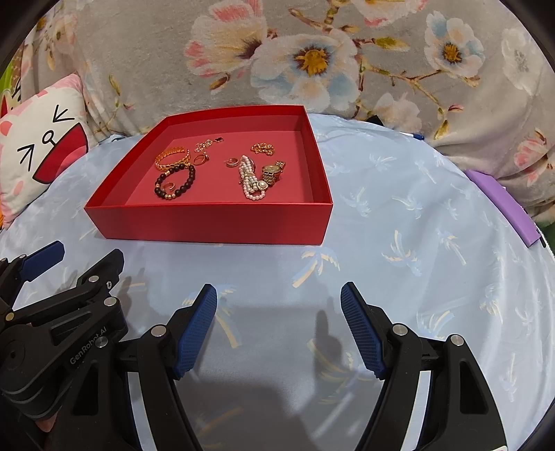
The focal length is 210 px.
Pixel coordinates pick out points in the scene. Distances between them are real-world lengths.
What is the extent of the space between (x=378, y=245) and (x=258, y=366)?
151 mm

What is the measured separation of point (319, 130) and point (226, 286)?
314 mm

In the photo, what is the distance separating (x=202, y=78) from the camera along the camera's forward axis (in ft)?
1.16

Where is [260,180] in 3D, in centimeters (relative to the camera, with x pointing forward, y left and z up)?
(24.7, 2.2, 6.2)

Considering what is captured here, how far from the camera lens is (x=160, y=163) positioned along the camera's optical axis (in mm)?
284

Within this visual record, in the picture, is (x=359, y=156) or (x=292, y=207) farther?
(x=359, y=156)

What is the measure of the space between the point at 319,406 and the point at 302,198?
7.61 inches

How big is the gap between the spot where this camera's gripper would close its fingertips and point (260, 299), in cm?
2.8

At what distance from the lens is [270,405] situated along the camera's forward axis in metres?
0.10

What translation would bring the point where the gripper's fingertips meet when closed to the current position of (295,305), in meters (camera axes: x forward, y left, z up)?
(0.019, -0.010, -0.015)

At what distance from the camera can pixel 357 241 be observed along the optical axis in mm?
194

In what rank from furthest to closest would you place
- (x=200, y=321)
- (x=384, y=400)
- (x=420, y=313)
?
(x=420, y=313) > (x=200, y=321) > (x=384, y=400)

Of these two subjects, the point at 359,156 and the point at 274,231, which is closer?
the point at 274,231

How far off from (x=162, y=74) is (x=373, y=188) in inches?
19.40

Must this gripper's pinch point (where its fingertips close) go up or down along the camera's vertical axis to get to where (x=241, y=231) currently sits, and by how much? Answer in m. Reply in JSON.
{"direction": "up", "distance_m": 0.038}

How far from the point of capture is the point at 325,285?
160 mm

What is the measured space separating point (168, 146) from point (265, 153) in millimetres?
185

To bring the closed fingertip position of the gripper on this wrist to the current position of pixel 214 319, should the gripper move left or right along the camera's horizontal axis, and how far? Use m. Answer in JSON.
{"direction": "left", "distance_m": 0.046}

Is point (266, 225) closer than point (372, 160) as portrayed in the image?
Yes

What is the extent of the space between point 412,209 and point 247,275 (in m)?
0.22

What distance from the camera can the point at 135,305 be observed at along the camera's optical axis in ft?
0.45

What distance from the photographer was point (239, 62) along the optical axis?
1.071 ft

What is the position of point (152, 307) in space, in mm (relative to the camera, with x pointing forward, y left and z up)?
(137, 97, -57)

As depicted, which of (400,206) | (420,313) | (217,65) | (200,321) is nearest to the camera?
(200,321)

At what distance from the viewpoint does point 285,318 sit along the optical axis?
0.460 feet

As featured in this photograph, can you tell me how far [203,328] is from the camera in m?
0.09

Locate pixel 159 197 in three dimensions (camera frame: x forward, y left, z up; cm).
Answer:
(23.1, 14.7, 4.4)
